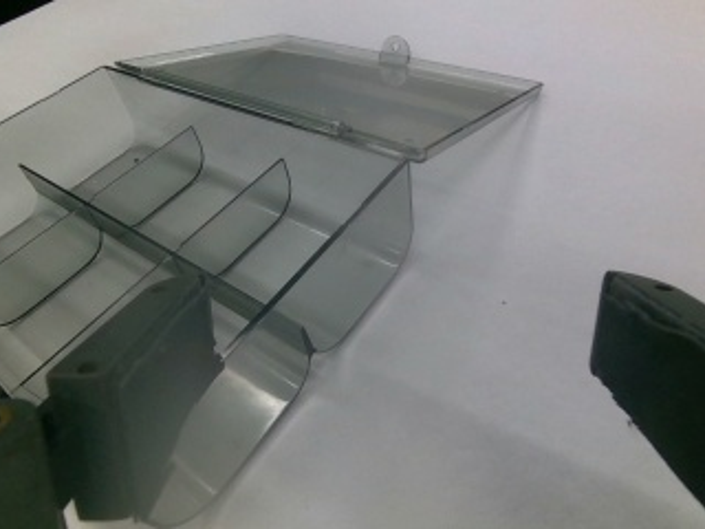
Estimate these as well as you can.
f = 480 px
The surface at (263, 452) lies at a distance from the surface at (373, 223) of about 8 centimeters.
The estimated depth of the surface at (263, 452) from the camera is 14 centimeters.
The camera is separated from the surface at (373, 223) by 16 centimeters.
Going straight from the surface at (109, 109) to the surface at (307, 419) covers 20 centimeters.
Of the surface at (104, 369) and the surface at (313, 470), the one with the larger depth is the surface at (313, 470).
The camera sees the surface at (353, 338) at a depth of 16 centimeters.
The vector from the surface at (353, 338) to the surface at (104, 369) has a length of 11 centimeters.
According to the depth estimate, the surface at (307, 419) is 15 centimeters from the camera.
